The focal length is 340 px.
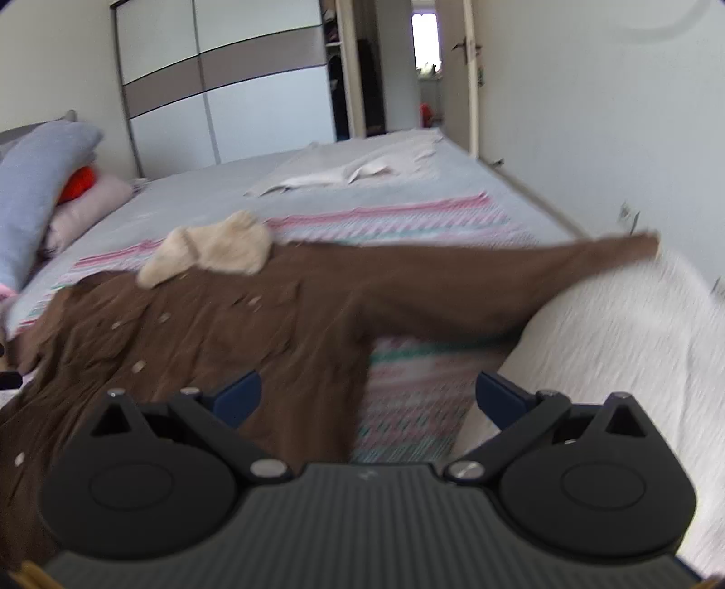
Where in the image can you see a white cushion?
[612,326]

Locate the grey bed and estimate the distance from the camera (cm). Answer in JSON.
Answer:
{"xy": [227, 195], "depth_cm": 95.8}

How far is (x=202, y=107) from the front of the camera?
6.057 feet

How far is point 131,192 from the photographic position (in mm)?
1218

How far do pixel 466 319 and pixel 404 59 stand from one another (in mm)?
3684

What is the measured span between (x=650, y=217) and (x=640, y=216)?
0.06 meters

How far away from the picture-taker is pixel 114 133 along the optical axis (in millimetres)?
1722

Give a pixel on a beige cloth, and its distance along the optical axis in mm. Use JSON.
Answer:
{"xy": [354, 175], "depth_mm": 882}

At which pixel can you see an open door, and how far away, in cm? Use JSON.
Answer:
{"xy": [456, 83], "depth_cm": 186.3}

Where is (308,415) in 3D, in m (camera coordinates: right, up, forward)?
(-0.048, -0.095, 0.261)

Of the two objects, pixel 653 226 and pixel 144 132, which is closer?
pixel 653 226

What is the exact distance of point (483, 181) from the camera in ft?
2.61

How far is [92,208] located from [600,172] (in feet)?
6.49

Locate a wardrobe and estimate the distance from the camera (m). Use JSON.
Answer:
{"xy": [227, 91], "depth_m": 1.799}

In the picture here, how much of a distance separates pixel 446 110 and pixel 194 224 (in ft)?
7.19

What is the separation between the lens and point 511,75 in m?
1.34

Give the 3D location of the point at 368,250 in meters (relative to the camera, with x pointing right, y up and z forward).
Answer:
(0.001, 0.069, 0.489)

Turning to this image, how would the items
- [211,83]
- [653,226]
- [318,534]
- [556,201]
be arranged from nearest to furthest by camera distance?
[318,534], [653,226], [556,201], [211,83]

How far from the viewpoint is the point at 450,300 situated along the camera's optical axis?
377 millimetres

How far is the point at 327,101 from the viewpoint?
6.217 feet

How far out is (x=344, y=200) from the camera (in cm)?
77.5

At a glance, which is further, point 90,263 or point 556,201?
point 556,201
